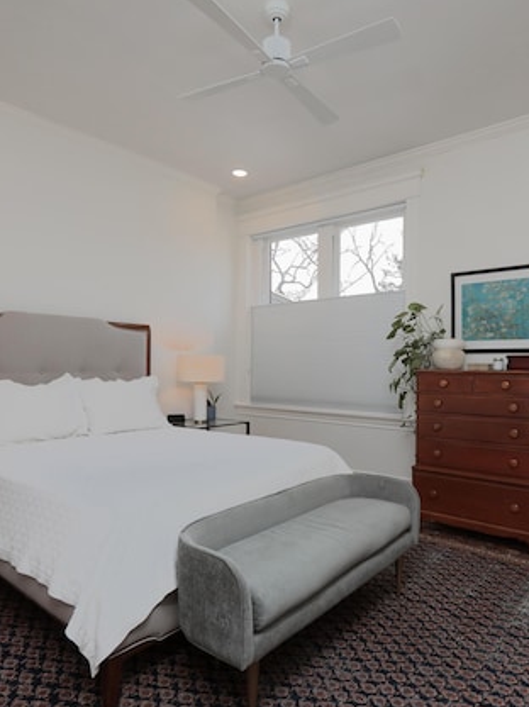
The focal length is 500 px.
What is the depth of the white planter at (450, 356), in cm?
361.7
